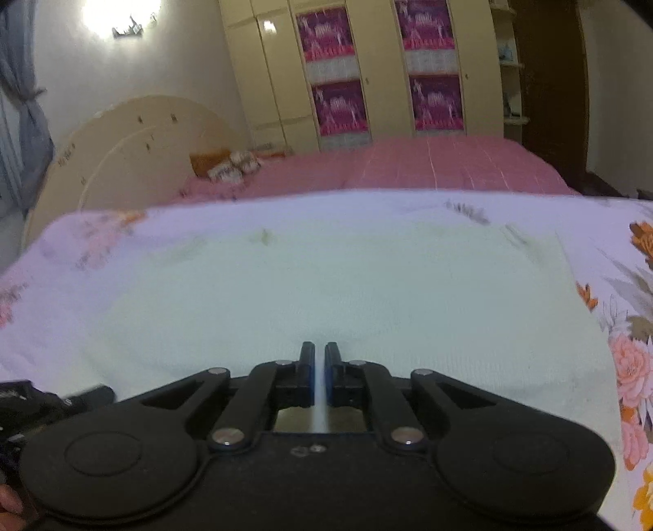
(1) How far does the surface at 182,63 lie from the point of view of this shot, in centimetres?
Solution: 147.2 cm
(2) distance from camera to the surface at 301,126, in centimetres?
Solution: 226.9 cm
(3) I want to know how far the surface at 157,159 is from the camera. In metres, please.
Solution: 1.376 m
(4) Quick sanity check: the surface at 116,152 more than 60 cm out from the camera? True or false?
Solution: True
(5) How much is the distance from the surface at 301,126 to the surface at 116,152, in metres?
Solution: 1.558 m
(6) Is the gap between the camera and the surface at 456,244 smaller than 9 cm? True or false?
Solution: False
